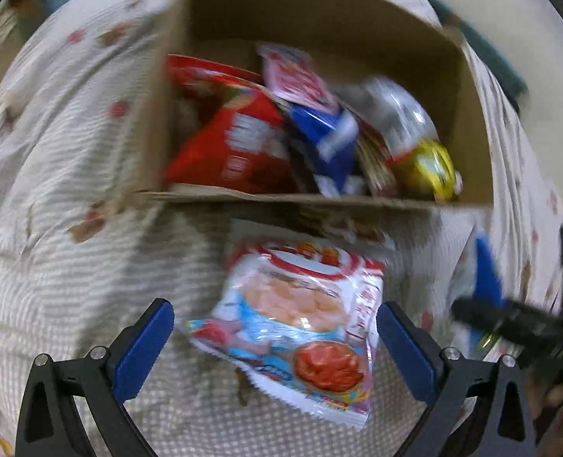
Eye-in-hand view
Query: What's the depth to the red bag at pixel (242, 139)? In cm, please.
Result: 12.4 cm
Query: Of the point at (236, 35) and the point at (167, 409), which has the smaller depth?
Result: the point at (167, 409)
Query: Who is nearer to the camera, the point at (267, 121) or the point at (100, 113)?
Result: the point at (267, 121)
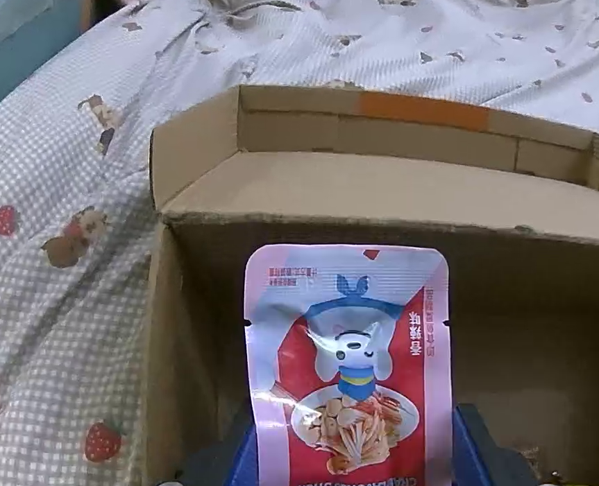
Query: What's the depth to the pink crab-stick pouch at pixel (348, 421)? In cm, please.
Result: 10.3 cm
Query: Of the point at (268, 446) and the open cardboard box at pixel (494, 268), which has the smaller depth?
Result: the point at (268, 446)
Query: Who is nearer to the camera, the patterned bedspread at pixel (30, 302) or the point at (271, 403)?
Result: the point at (271, 403)
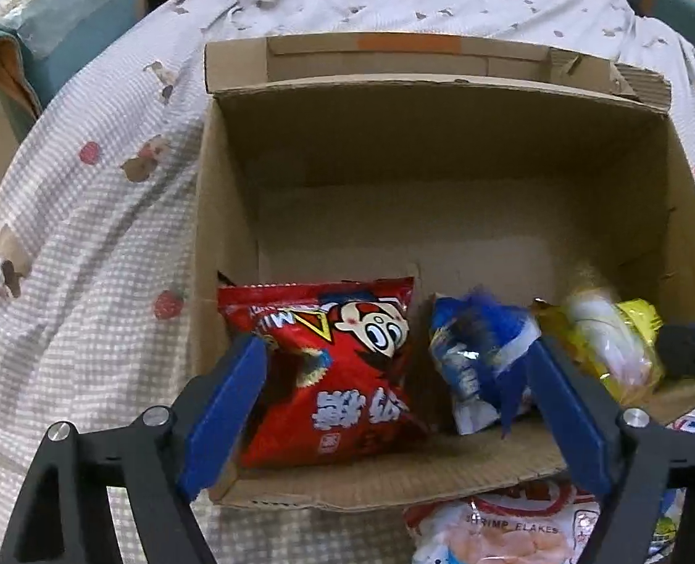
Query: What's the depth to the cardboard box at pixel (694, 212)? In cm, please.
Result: 15.6 cm
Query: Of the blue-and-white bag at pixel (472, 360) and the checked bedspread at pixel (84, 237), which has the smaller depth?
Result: the blue-and-white bag
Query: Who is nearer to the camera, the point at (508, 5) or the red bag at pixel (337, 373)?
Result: the red bag at pixel (337, 373)
